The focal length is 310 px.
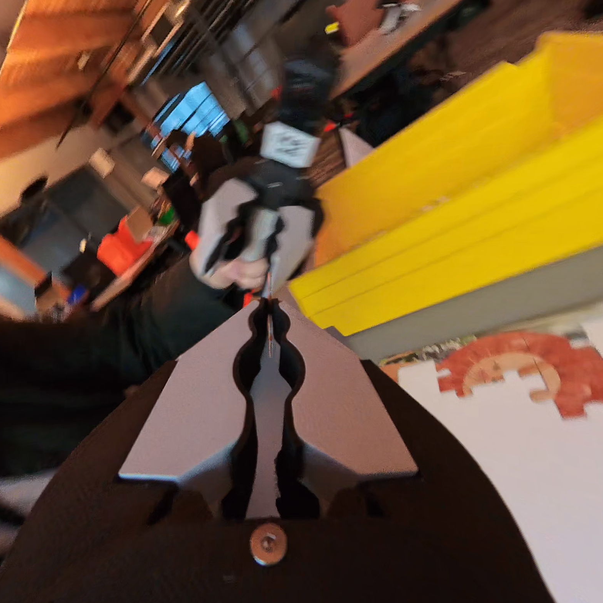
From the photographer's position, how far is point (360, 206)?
1.513ft

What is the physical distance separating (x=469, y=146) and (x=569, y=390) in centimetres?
31.4

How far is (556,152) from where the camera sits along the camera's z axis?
0.22 m

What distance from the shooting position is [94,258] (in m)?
2.90

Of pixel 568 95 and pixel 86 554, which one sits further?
pixel 568 95

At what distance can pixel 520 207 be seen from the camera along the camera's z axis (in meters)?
0.25

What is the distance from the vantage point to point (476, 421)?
21.6 cm

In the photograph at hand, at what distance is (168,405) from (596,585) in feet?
0.66

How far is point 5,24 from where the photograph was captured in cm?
286.5

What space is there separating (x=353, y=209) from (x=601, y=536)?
401 millimetres

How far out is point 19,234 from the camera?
175.23 inches

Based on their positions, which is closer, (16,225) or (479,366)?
(479,366)

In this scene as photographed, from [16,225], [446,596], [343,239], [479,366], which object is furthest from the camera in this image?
[16,225]

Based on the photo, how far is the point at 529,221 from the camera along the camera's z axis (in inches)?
10.17

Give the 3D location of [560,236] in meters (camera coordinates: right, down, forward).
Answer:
(0.198, -0.048, 0.267)

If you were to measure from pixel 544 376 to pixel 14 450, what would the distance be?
0.46 meters

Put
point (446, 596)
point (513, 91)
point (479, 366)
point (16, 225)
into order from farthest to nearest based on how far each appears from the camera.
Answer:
point (16, 225) > point (513, 91) > point (479, 366) > point (446, 596)

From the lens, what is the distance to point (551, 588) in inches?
5.68

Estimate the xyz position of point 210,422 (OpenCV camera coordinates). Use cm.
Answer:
(-2.3, 3.0, 7.1)

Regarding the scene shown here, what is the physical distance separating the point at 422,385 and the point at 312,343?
189 millimetres

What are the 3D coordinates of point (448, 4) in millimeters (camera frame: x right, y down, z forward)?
(492, -1016, 1227)

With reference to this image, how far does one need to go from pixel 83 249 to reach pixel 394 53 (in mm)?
3259
